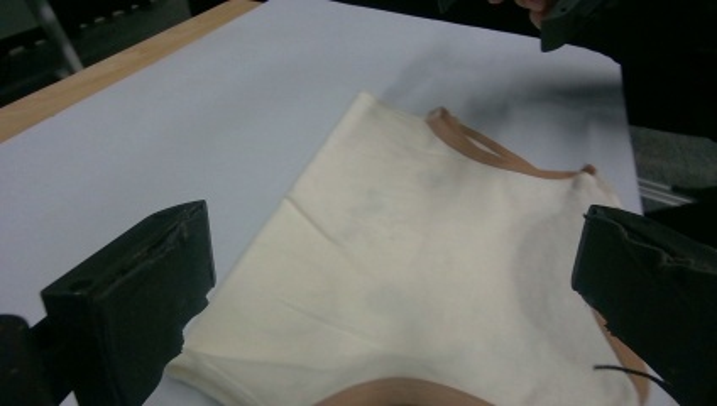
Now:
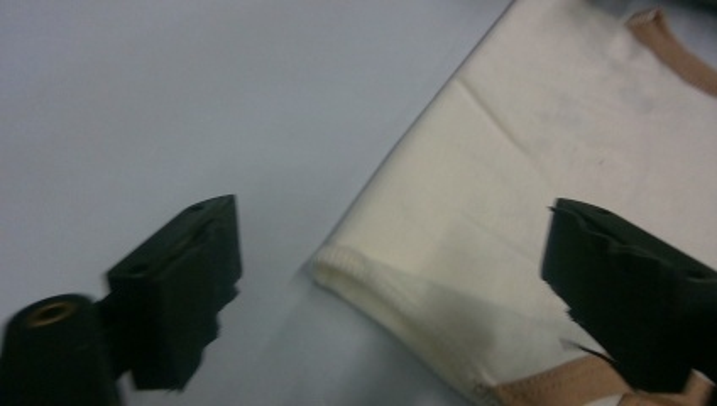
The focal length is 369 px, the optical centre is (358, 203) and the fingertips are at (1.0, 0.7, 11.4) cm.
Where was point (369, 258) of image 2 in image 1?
[196, 352]
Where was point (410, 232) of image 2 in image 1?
[236, 325]
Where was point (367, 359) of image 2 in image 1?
out of view
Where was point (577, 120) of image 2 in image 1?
[379, 207]
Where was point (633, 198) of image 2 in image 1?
[414, 260]
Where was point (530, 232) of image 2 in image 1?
[333, 304]
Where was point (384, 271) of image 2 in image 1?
[206, 360]
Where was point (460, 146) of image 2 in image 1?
[283, 250]
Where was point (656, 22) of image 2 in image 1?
[444, 118]
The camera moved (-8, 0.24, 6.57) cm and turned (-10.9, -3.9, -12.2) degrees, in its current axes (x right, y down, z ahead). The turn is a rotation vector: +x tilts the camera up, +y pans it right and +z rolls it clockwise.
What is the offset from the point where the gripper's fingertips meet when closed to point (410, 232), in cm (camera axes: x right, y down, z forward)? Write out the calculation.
Match in image 1: (236, 325)
Lens distortion: small
Without the rotation = (236, 325) rotated by (10.9, 3.9, 12.2) degrees = (253, 226)
Disparity in x = 253 - 410 = -157 px
Pixels from centre = 253 - 358 = -105 px
Depth = (focal length * move right - pixels from centre * move ahead) / disparity = (369 * (-8) - (-105) * 6.57) / (-157) = (-2952 - (-689.85)) / (-157) = -2262.15 / (-157) = 14.4 cm
Right of the camera = (x - centre x) * depth / focal length = (410 - 358) * 14.4 / 369 = 2.0 cm
Down from the camera = (y - centre y) * depth / focal length = (232 - 203) * 14.4 / 369 = 1.1 cm
From the fingertips = (right, down, depth) - fingertips = (2.0, 1.1, 14.4) - (1.0, 0.7, 11.4) = (1.0, 0.4, 3.0) cm
Between the fingers? no
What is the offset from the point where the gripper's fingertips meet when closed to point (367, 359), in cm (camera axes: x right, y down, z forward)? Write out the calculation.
Match in image 1: out of view, so can't triangulate
Depth ~ 12.0 cm
Right of the camera = (x - centre x) * depth / focal length = (367 - 358) * 12.0 / 369 = 0.3 cm
Down from the camera = (y - centre y) * depth / focal length = (359 - 203) * 12.0 / 369 = 5.1 cm
From the fingertips = (right, down, depth) - fingertips = (0.3, 5.1, 12.0) - (1.0, 0.7, 11.4) = (-0.7, 4.4, 0.6) cm
Between the fingers? no
